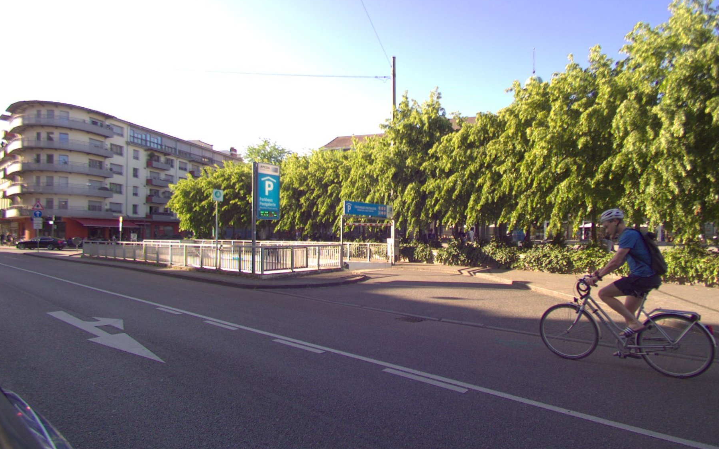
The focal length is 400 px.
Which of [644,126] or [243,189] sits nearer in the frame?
[644,126]

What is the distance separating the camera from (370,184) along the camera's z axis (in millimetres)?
22132

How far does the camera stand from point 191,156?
2923 inches

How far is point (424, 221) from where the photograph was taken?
1883 cm

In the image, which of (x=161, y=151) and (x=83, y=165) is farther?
(x=161, y=151)

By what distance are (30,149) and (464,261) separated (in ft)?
188

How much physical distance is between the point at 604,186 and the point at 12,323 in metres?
15.3

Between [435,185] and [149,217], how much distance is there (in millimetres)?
58956

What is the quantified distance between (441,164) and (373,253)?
7.71 meters

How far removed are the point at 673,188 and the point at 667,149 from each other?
48.5 inches

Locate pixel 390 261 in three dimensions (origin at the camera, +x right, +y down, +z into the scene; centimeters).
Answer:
(151, 177, 1944)

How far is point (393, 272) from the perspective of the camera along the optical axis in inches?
700

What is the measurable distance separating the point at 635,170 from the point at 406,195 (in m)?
8.69

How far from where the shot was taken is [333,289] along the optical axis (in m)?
11.8

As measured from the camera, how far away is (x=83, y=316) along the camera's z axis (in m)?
7.25

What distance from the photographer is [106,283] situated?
13098 millimetres

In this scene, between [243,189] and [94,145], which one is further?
[94,145]

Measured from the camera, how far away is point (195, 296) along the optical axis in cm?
1033

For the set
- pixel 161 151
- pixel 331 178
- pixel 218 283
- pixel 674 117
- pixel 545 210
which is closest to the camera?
pixel 674 117

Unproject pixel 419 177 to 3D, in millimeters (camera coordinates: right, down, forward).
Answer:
(2941, -2254, 19532)

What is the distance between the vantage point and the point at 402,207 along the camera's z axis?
20.5 metres

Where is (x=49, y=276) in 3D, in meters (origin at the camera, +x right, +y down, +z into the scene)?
(-11.92, 1.94, 15.18)

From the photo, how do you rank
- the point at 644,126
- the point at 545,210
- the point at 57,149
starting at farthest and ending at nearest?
the point at 57,149 > the point at 545,210 > the point at 644,126
